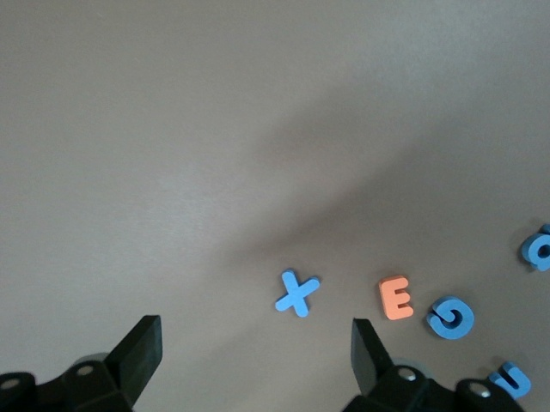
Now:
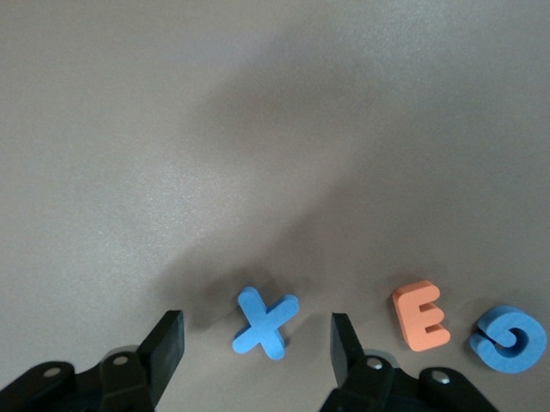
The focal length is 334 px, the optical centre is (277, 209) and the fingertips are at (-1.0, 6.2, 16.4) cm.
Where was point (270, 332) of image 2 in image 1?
[300, 299]
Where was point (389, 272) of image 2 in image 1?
[377, 268]
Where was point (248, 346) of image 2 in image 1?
[285, 306]
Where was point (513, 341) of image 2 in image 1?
[453, 318]
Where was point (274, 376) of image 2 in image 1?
[300, 328]
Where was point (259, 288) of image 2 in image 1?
[295, 270]
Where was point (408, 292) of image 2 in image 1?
[388, 281]
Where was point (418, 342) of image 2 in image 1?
[393, 314]
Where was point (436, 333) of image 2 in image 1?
[404, 309]
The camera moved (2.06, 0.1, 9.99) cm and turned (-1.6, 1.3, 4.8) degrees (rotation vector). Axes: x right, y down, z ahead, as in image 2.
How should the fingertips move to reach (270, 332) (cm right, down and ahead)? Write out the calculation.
In image 1: (300, 299)
Lens distortion: small
With the camera's turn undone = (300, 299) rotated by (1.6, -1.3, -4.8) degrees = (299, 287)
Shift in y = 287 - 332 = -45 px
Pixels from centre = 287 - 209 = 78 px
Depth = (focal length * move down - pixels from centre * move ahead) / shift = (334 * 0.1 - 78 * 9.99) / (-45) = (33.4 - 779.22) / (-45) = -745.82 / (-45) = 16.6 cm
Right of the camera = (x - centre x) * depth / focal length = (270 - 277) * 16.6 / 334 = -0.3 cm
Down from the camera = (y - centre y) * depth / focal length = (332 - 209) * 16.6 / 334 = 6.1 cm
From the fingertips = (right, down, depth) - fingertips = (-0.3, 6.1, 16.6) - (-1.0, 6.2, 16.4) = (0.7, -0.1, 0.2) cm
Would the fingertips close on that exact spot? yes
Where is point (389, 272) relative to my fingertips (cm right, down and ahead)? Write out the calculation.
In image 1: (377, 268)
Lens distortion: small
With the camera's turn undone = (377, 268) rotated by (1.6, -1.3, -4.8) degrees = (373, 250)
Shift in y = 250 - 272 = -22 px
Pixels from centre = 250 - 209 = 41 px
Depth = (focal length * move down - pixels from centre * move ahead) / shift = (334 * 0.1 - 41 * 9.99) / (-22) = (33.4 - 409.59) / (-22) = -376.19 / (-22) = 17.1 cm
Right of the camera = (x - centre x) * depth / focal length = (389 - 277) * 17.1 / 334 = 5.7 cm
Down from the camera = (y - centre y) * depth / focal length = (272 - 209) * 17.1 / 334 = 3.2 cm
From the fingertips = (right, down, depth) - fingertips = (5.7, 3.2, 17.1) - (-1.0, 6.2, 16.4) = (6.7, -3.0, 0.7) cm
Would the fingertips close on that exact spot? no
